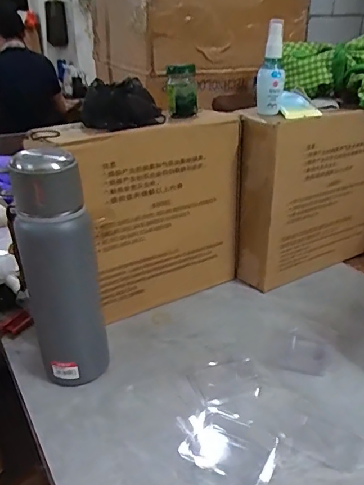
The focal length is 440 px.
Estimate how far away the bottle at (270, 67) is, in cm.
63.1
